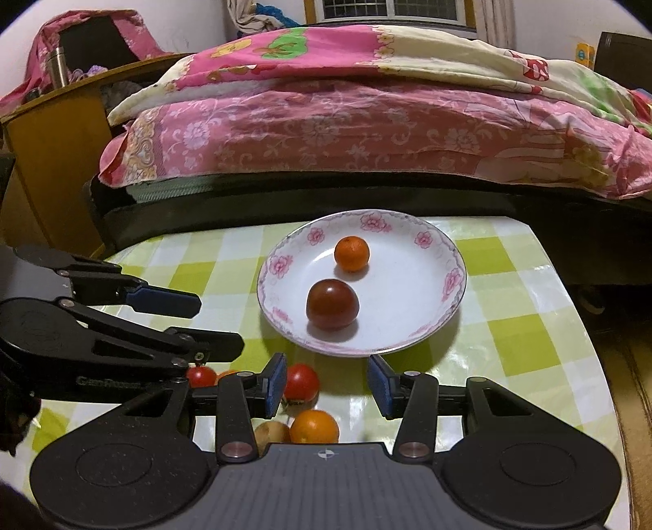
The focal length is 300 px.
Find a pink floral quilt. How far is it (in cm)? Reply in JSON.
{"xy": [390, 124], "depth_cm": 29.6}
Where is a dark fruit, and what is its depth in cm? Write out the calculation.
Position in the image: (333, 306)
Opposite edges: (306, 304), (358, 304)
Apparent size = 358 − 306 = 52 px
True size ≈ 4.0 cm
Depth = focal length × true size / apparent size = 300 × 4.0 / 52 = 23.1 cm
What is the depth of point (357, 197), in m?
0.343
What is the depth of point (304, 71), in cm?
29.7
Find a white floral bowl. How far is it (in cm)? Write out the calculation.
Position in the image: (410, 288)
Opposite edges: (258, 299), (464, 266)
Apparent size = √((464 − 258)² + (299 − 266)²) = 209 px
True size ≈ 17.8 cm
Depth = focal length × true size / apparent size = 300 × 17.8 / 209 = 25.6 cm
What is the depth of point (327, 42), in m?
0.326
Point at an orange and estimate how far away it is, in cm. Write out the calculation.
Position in the image: (351, 251)
Opposite edges: (352, 235), (352, 271)
Apparent size = 271 − 235 = 36 px
True size ≈ 3.4 cm
Depth = focal length × true size / apparent size = 300 × 3.4 / 36 = 28.3 cm
